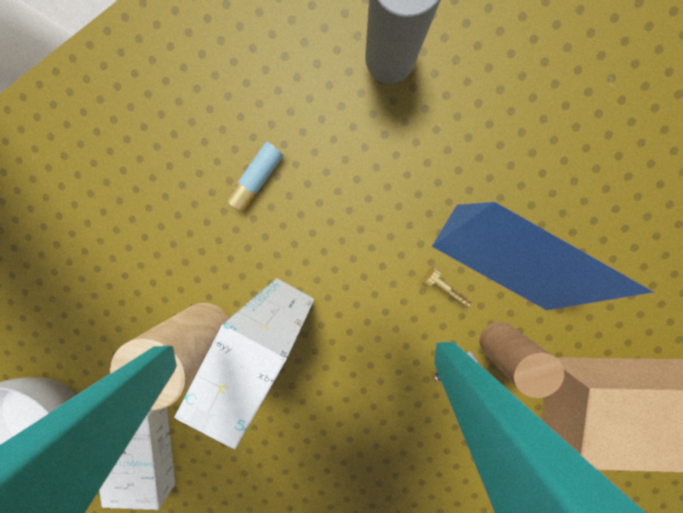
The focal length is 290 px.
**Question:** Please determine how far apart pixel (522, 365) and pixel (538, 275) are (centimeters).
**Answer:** 5.8 cm

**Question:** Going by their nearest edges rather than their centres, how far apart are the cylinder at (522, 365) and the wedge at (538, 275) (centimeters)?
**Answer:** 2.2 cm

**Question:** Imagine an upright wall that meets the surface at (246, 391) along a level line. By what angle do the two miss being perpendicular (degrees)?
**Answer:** 0°

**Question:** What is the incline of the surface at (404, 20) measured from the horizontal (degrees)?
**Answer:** 89°

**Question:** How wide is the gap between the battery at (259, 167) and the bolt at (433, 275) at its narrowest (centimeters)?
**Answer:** 13.3 cm

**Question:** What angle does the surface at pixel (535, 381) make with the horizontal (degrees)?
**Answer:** 0°

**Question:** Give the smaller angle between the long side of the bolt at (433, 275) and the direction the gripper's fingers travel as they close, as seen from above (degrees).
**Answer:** 36°

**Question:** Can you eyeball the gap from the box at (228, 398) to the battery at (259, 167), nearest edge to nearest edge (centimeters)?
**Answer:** 5.5 cm

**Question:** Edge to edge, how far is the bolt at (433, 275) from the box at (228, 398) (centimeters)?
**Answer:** 8.2 cm

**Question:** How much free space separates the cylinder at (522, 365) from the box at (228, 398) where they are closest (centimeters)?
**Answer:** 13.1 cm

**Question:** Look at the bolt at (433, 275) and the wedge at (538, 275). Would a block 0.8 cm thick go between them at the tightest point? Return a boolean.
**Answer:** true

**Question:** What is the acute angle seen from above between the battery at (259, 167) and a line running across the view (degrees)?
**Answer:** 52°

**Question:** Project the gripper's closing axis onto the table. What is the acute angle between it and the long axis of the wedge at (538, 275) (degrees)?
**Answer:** 29°

